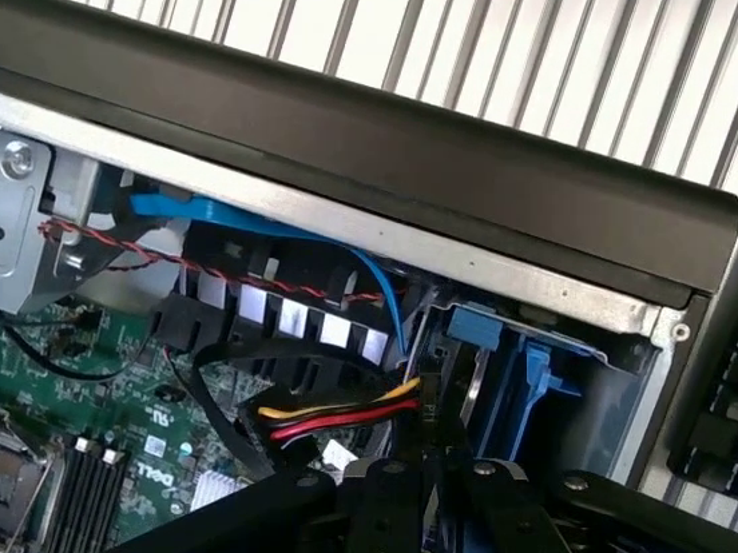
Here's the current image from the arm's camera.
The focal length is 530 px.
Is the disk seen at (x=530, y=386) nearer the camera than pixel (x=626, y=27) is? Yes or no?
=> yes
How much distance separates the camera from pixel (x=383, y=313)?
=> around 0.230 meters
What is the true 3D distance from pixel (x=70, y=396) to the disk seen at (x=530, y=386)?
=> around 0.311 meters
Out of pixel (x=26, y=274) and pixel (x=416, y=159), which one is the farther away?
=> pixel (x=26, y=274)
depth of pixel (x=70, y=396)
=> around 0.357 meters
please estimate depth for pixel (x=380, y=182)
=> around 0.158 meters
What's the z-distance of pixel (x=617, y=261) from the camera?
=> around 0.146 meters
